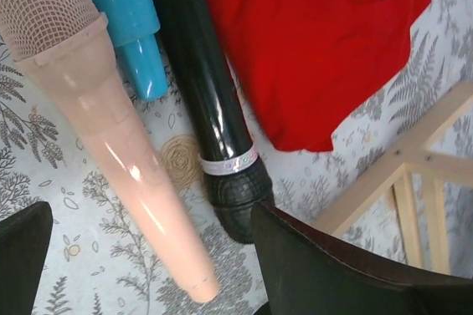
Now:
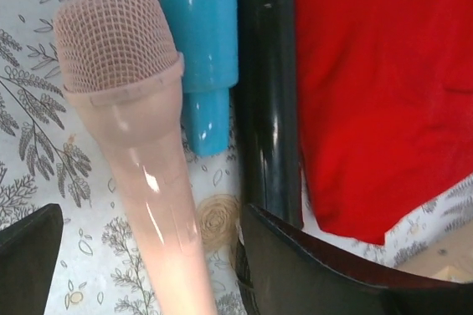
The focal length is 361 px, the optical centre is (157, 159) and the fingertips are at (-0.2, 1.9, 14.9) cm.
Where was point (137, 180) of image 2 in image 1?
[94, 127]
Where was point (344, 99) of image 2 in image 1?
[259, 28]
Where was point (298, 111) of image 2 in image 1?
[221, 47]
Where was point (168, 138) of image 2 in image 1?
[109, 82]
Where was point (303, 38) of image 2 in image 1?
out of view
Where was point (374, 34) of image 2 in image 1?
out of view
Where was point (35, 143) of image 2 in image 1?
[4, 119]
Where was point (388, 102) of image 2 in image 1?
[298, 22]
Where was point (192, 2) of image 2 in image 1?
out of view
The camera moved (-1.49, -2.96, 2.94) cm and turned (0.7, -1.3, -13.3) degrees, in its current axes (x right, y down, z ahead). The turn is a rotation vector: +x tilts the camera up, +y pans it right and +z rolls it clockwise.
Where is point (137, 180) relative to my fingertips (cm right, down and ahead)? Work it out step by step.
Match in image 1: (94, 127)
Lens distortion: small
With the camera's turn undone = (94, 127) rotated by (-0.7, 1.3, 13.3) degrees = (111, 119)
Parallax in y = 119 − 180 = -61 px
Pixels from centre = 119 − 159 = -40 px
Depth = (focal length × move down − pixels from centre × move ahead) ÷ parallax = (361 × (-2.96) − (-40) × 2.94) ÷ (-61) = (-1068.56 − (-117.6)) ÷ (-61) = -950.96 ÷ (-61) = 15.6 cm
Right of the camera = (x − centre x) × depth ÷ focal length = (137 − 157) × 15.6 ÷ 361 = -0.9 cm
Down from the camera = (y − centre y) × depth ÷ focal length = (180 − 159) × 15.6 ÷ 361 = 0.9 cm
From the fingertips = (right, down, depth) − fingertips = (-0.9, 0.9, 15.6) − (-0.2, 1.9, 14.9) = (-0.7, -1.0, 0.7) cm
If I closed now, would that point be between the fingertips? maybe
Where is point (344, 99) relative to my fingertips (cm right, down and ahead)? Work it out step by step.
Match in image 1: (259, 28)
Lens distortion: small
With the camera's turn undone = (259, 28) rotated by (-0.7, 1.3, 13.3) degrees = (294, 60)
Parallax in x = 294 − 344 = -50 px
Pixels from centre = 294 − 157 = 137 px
Depth = (focal length × move right − pixels from centre × move ahead) ÷ parallax = (361 × (-1.49) − 137 × 2.94) ÷ (-50) = (-537.89 − 402.78) ÷ (-50) = -940.67 ÷ (-50) = 18.8 cm
Right of the camera = (x − centre x) × depth ÷ focal length = (344 − 157) × 18.8 ÷ 361 = 9.7 cm
Down from the camera = (y − centre y) × depth ÷ focal length = (99 − 159) × 18.8 ÷ 361 = -3.1 cm
From the fingertips = (right, down, depth) − fingertips = (9.7, -3.1, 18.8) − (-0.2, 1.9, 14.9) = (9.9, -5.0, 3.9) cm
If I closed now, would that point be between the fingertips? no
